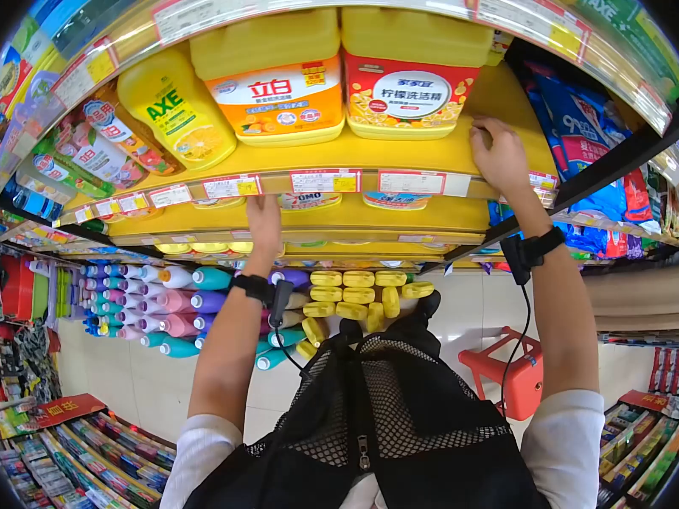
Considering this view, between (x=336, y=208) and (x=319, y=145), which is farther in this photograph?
(x=336, y=208)

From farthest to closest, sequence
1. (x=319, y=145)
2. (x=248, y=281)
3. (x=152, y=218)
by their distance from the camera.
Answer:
(x=152, y=218) > (x=248, y=281) > (x=319, y=145)

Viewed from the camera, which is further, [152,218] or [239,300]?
[152,218]

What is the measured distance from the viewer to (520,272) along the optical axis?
11.90 inches

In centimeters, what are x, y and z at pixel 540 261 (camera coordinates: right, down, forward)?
(24.3, 0.6, 24.5)

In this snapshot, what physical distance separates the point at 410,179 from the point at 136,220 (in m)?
0.710

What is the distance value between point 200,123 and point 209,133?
2.6 cm

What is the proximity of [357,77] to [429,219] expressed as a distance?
16.77 inches

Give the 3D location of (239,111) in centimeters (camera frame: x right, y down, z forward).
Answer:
(-11.4, -16.5, 25.0)

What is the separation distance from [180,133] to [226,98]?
0.079m

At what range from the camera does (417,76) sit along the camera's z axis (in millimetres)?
204

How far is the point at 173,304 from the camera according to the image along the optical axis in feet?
3.685

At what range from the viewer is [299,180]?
1.100 ft

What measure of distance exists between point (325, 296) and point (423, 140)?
91.2 cm

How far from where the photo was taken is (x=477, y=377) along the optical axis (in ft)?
3.602

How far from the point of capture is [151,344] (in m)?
1.041

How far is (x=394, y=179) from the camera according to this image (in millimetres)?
328

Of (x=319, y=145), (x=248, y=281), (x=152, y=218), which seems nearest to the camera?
(x=319, y=145)

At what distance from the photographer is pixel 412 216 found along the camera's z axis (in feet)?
1.927

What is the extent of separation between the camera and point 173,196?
0.350 metres

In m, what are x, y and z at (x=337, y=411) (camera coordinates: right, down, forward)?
(-0.002, 0.168, 0.243)

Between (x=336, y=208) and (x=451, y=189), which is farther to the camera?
(x=336, y=208)

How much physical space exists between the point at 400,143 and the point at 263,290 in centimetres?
29.7
